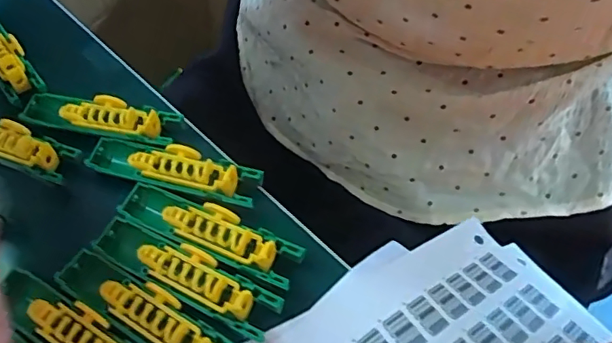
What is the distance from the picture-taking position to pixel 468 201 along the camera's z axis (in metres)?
0.365

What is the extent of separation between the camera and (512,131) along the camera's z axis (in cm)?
33.8

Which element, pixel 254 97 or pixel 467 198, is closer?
pixel 467 198

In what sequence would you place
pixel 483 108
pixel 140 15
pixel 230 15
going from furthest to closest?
pixel 140 15
pixel 230 15
pixel 483 108

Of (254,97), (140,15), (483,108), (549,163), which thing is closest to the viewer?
(483,108)

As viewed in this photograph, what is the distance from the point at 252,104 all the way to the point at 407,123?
14.1 centimetres

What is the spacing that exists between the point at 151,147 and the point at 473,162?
21.8 cm

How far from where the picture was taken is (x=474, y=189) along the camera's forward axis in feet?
1.192

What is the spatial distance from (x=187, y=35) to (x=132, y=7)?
5.20 inches

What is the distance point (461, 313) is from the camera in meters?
0.211

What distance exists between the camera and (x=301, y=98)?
0.380 metres

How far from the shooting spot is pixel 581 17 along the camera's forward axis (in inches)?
9.06

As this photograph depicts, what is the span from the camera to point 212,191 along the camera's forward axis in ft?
0.704

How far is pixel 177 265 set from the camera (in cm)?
19.7

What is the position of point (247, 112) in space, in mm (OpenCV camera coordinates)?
(-50, -50, 424)

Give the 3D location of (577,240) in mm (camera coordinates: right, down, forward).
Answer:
(190, 49, 391)

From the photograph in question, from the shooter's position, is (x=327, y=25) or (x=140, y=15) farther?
(x=140, y=15)

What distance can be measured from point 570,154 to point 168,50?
2.604 ft

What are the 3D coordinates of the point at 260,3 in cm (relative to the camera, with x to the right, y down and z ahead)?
(-3.6, -13.0, 39.0)

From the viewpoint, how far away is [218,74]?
0.443 meters

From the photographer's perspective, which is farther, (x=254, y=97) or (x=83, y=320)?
(x=254, y=97)

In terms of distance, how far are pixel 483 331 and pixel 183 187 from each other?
13.3 cm

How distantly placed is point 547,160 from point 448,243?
0.158 metres
